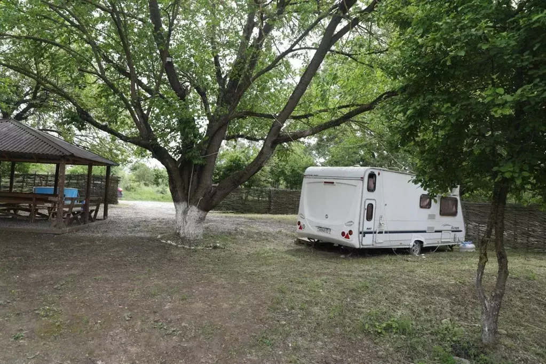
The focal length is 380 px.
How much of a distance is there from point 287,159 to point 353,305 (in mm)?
8011

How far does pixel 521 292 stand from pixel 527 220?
7.74 m

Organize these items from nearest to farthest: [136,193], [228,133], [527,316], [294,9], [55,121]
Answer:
1. [527,316]
2. [294,9]
3. [228,133]
4. [55,121]
5. [136,193]

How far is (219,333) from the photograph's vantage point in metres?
4.95

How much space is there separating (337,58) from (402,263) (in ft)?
20.7

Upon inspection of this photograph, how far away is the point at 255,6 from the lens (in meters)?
9.17

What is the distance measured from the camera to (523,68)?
450 centimetres

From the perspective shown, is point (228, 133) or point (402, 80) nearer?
point (402, 80)

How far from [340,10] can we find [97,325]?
8.33 m

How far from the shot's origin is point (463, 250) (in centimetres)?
1316

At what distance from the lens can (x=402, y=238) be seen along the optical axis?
10.9m

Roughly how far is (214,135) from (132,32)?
3357 mm

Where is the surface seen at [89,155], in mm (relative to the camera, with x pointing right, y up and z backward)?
(-6263, 901, -12992)

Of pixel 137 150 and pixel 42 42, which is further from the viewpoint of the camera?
pixel 137 150

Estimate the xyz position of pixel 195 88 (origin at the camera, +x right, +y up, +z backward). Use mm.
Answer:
(-2302, 2767, -11250)

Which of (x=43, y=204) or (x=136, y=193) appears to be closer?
(x=43, y=204)

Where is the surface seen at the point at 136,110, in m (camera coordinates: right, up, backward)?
(-3.48, 1.81, -9.69)

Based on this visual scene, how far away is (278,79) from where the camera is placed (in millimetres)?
11703

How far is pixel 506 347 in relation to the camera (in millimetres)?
5254

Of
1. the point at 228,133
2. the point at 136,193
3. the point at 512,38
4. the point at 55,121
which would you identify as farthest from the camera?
the point at 136,193

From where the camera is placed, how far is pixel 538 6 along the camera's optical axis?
13.8 feet

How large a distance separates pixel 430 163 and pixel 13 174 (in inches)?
662

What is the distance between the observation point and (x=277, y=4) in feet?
33.1
